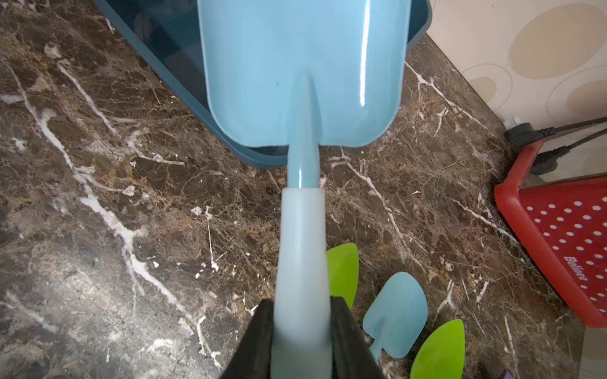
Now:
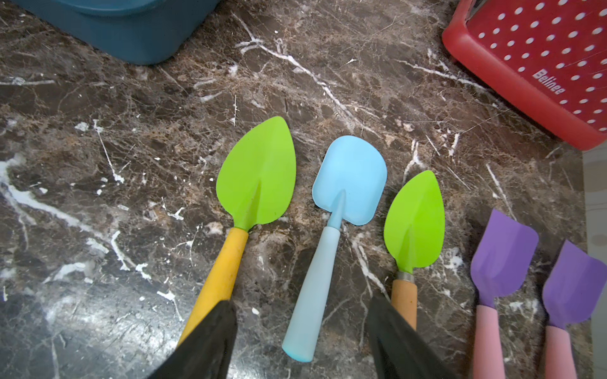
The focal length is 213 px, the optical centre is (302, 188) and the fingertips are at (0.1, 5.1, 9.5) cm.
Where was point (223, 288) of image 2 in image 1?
out of view
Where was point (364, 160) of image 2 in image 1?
[411, 300]
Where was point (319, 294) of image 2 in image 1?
out of view
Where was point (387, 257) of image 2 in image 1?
out of view
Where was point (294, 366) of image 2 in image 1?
out of view
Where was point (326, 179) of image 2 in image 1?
[377, 310]
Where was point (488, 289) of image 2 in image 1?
out of view
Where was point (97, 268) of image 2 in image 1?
[182, 347]
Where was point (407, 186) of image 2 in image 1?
[439, 330]
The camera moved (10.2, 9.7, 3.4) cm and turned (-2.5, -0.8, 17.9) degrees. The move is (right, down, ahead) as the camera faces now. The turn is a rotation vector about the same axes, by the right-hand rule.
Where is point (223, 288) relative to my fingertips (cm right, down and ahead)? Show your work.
In image 1: out of view, so can't triangulate
Depth by eye ≈ 16.4 cm
Right of the camera ≈ -6.1 cm
Down from the camera ≈ 7.2 cm
Offset = (right, down, depth) − fingertips = (-6.1, 7.2, 16.4) − (0.1, 5.1, 9.5) = (-6.2, 2.1, 6.9) cm
Between the fingers? no
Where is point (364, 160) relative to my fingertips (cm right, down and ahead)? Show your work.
In image 1: (411, 300)
Lens distortion: small, but non-square pixels can throw off triangulation
Depth by eye ≈ 23.1 cm
Right of the camera ≈ 6.7 cm
Down from the camera ≈ -2.8 cm
Offset = (right, down, depth) − fingertips = (6.7, -2.8, 23.1) − (0.1, 5.1, 9.5) = (6.6, -7.9, 13.6) cm
Between the fingers? no
